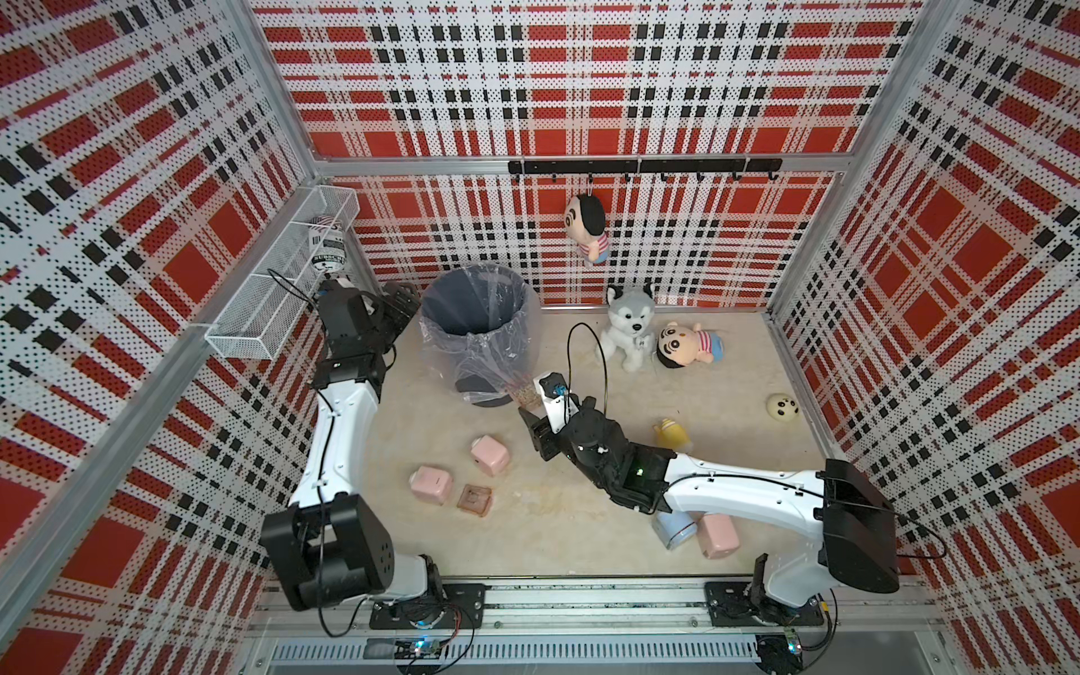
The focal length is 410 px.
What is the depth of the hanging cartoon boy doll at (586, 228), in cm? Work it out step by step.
Endpoints: (581, 194), (592, 262)
Physical span ≈ 15.6 cm
Span in pixels = √((592 - 581)² + (262 - 194)²) = 69 px
Depth = focal length × physical span / span in pixels = 410 × 15.6 / 69 = 92.7 cm
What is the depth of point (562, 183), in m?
0.97
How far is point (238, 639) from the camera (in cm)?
71.4
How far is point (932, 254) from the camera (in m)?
0.75
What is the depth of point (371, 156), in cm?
91.2
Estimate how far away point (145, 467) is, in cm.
56.1
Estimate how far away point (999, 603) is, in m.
0.64
